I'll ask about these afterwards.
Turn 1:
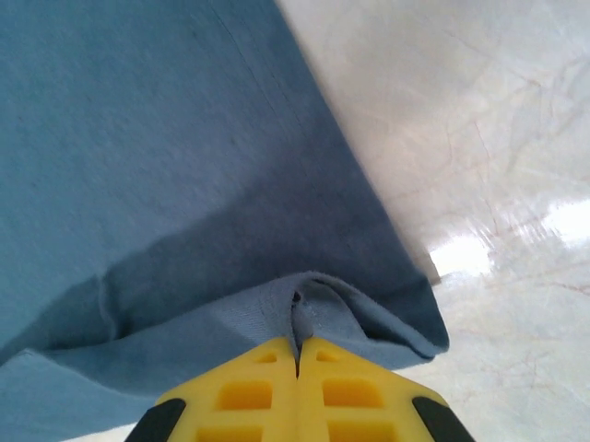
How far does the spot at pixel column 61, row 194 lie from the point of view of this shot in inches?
about 6.8 in

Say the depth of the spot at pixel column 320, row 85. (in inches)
about 4.8 in

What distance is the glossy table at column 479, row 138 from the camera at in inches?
about 4.6 in

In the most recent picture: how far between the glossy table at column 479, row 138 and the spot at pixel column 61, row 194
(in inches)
about 7.1 in

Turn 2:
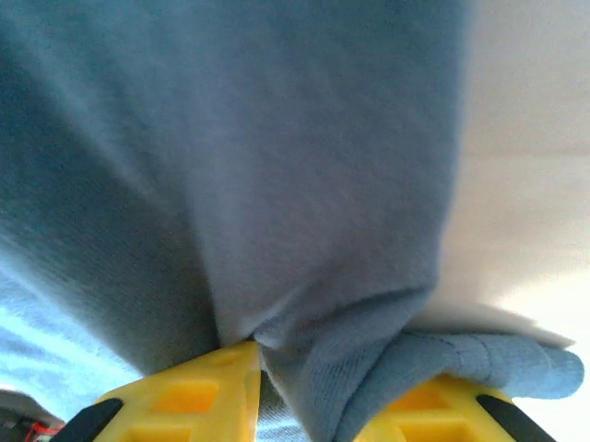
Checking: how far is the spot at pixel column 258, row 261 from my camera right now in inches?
about 2.6 in

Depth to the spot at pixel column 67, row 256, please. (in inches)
about 2.6 in

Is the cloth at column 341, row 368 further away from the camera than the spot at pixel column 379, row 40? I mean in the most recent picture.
yep

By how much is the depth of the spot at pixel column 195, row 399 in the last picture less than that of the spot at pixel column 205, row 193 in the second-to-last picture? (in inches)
3.2 in

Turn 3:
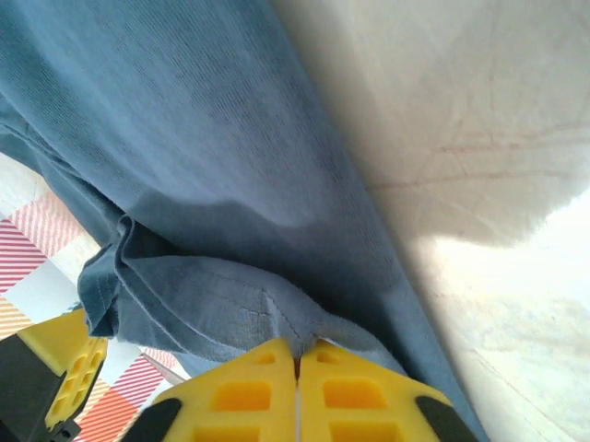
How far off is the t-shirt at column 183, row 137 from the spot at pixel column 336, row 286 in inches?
about 2.4 in

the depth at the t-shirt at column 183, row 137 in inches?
about 3.9 in

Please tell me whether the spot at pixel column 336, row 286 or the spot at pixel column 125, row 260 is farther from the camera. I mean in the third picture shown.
the spot at pixel column 125, row 260

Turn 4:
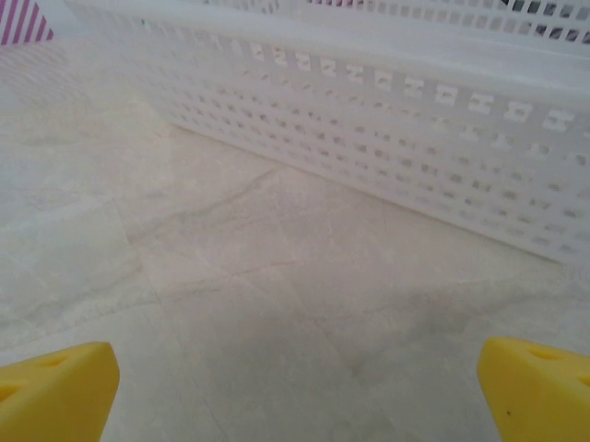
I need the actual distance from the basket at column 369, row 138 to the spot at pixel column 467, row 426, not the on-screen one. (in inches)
about 4.6 in

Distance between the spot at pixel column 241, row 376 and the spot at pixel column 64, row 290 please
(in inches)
about 4.2 in

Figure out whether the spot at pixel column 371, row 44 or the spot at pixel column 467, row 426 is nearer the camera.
the spot at pixel column 371, row 44

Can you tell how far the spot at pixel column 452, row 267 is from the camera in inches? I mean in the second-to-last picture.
about 3.5 in

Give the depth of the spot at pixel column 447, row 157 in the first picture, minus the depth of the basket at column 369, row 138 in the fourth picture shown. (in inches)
-1.3 in

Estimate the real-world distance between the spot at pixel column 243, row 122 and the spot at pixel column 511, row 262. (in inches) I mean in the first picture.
about 4.4 in

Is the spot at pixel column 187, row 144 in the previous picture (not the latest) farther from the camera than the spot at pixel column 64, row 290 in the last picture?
nope

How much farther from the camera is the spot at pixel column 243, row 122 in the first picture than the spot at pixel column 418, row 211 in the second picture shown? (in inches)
3.0 in

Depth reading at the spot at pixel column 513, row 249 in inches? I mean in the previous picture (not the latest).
about 3.0 in

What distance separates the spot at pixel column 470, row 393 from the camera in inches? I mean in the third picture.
about 4.8 in

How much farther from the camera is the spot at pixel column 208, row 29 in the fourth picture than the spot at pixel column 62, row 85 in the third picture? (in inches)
1.0 in

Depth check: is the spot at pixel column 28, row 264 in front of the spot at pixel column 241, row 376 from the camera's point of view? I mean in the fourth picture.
nope

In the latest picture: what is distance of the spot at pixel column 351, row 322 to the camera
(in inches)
about 6.4 in

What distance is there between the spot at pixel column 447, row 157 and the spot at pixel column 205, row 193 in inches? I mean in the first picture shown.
about 3.7 in

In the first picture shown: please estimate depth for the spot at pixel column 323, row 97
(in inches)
about 4.9 in

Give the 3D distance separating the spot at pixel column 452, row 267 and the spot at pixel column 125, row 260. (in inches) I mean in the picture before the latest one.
about 4.6 in

